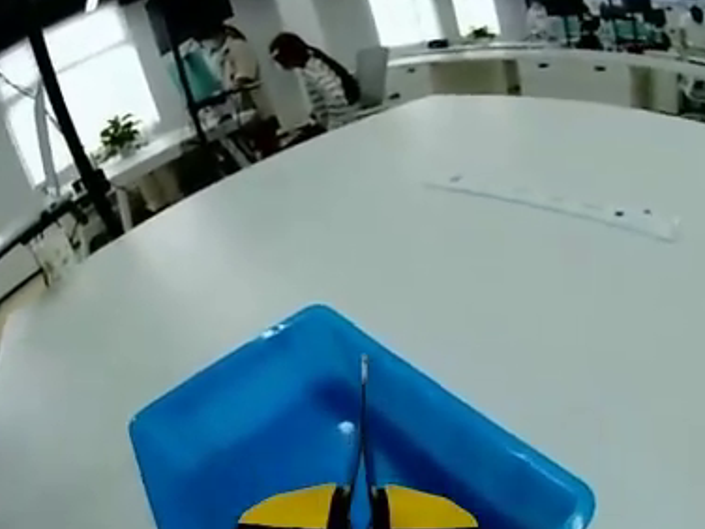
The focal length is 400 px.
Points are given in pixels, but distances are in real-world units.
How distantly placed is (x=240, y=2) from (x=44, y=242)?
14.337 feet

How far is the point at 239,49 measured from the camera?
7.452 ft

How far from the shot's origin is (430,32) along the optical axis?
507.6 cm

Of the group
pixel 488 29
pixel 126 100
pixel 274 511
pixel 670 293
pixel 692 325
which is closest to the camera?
pixel 274 511

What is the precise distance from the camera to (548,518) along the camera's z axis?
0.336 feet

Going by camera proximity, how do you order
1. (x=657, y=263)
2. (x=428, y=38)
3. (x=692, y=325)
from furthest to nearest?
(x=428, y=38)
(x=657, y=263)
(x=692, y=325)

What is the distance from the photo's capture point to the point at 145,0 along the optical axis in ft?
10.298

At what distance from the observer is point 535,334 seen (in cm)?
22.4

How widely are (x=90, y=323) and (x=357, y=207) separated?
342 millimetres

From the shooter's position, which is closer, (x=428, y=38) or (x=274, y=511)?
(x=274, y=511)

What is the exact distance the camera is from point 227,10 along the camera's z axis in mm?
1420

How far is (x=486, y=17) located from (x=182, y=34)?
19.243 feet

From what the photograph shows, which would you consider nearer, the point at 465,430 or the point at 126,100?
the point at 465,430

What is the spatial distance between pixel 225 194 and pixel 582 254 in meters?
0.561

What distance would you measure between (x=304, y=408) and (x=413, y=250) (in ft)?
0.591

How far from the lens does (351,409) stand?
0.668 feet

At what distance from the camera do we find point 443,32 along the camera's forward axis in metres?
5.231

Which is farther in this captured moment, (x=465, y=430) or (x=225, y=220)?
(x=225, y=220)

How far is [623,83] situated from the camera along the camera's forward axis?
173.6 cm

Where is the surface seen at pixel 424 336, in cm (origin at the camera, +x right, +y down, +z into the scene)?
(4.6, 4.6, 24.8)

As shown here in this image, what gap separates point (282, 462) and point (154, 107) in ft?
14.367

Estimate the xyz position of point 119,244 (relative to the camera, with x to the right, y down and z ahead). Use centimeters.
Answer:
(-40.6, -4.1, 60.5)

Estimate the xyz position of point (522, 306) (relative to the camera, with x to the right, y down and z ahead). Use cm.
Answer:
(11.4, 2.7, 24.8)
